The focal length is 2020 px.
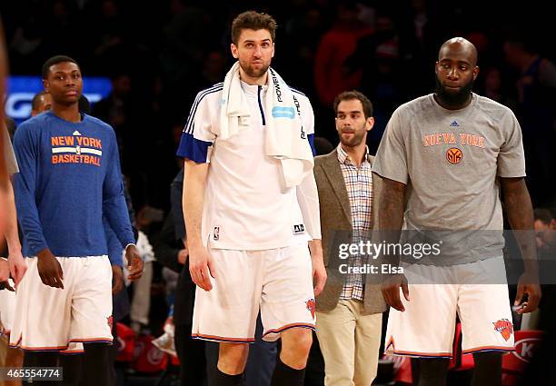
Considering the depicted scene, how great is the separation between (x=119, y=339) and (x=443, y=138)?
22.7 ft

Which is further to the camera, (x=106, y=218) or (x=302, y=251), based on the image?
(x=106, y=218)

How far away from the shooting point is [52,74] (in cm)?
1099

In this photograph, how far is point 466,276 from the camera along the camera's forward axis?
31.5 feet

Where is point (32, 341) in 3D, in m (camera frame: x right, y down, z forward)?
(-1.28, 0.77, 10.48)

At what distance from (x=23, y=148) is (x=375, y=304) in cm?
252

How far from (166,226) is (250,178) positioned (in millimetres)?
4626

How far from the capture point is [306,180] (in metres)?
10.1

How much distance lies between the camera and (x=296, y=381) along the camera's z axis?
9.32m

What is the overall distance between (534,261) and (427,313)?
23.0 inches

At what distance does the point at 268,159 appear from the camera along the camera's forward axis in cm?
964

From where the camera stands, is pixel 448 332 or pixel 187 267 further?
pixel 187 267

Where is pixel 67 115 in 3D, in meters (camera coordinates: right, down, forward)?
(-1.13, -0.42, 10.87)

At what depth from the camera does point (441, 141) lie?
31.9 feet

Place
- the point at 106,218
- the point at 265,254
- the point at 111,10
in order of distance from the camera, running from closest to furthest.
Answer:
the point at 265,254
the point at 106,218
the point at 111,10

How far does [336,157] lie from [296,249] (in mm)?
2851

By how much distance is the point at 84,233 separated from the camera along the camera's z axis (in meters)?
10.7

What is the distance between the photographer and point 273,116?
32.0 ft

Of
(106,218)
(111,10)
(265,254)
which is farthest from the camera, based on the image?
(111,10)

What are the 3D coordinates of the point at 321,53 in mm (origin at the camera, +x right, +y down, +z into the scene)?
(406, -1315, 18984)

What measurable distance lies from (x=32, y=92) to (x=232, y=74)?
10026 mm

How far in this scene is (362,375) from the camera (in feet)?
39.7
